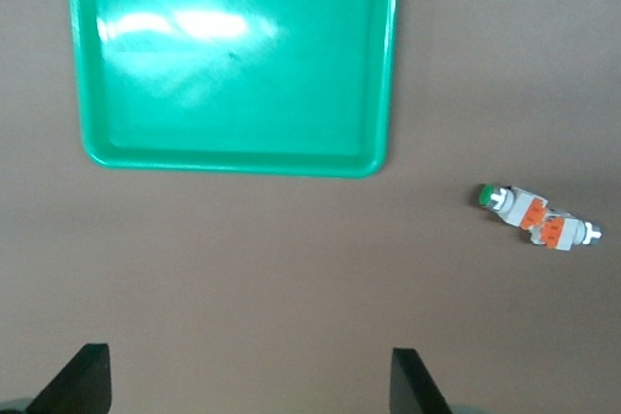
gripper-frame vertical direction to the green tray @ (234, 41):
Up
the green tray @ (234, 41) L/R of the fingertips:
Left
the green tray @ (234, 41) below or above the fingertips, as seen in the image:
Above
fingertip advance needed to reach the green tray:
14.5 inches
